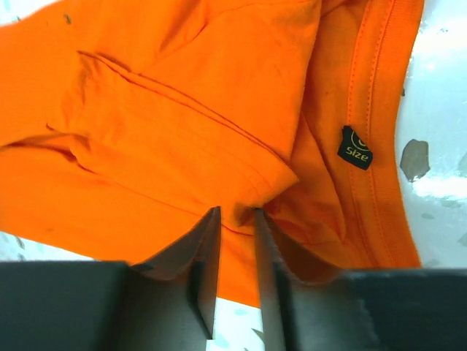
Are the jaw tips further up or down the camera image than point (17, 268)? Up.
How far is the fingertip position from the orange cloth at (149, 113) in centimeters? 8.9 centimeters.
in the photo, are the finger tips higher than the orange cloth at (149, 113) No.
